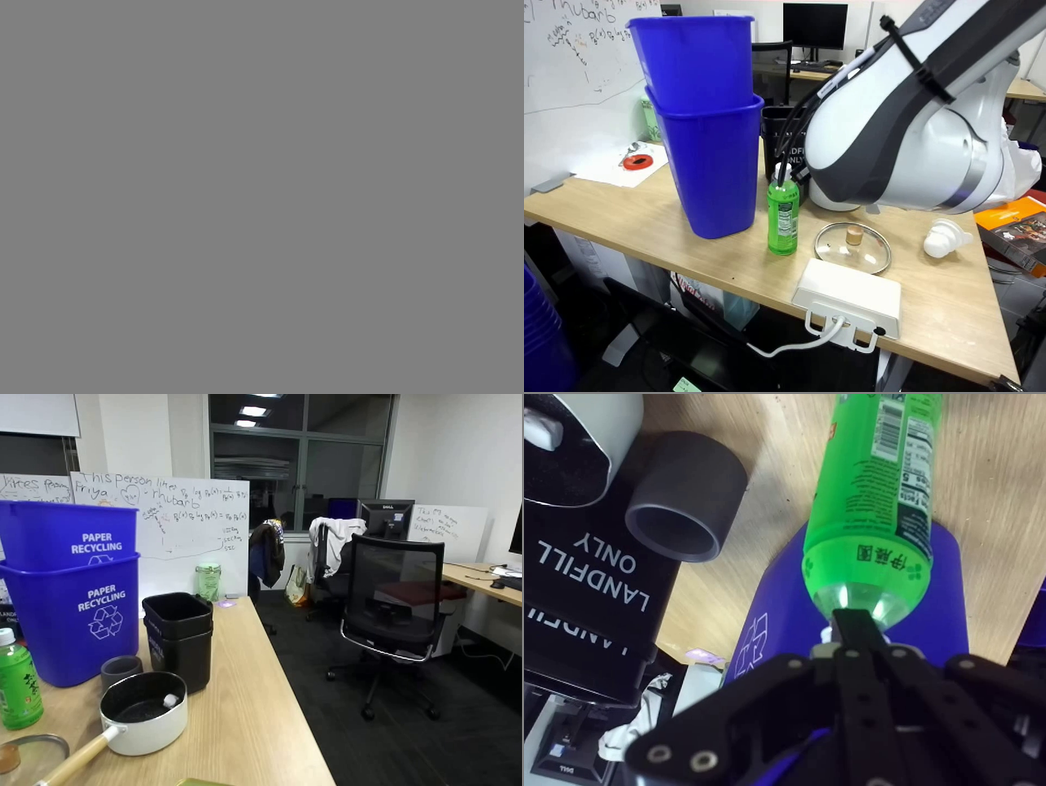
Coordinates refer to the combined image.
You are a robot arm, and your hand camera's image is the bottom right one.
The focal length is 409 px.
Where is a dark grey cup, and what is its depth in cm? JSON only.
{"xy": [689, 485], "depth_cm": 33.1}
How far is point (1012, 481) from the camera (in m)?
0.315
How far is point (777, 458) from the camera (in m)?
0.355
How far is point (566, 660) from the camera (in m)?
0.346
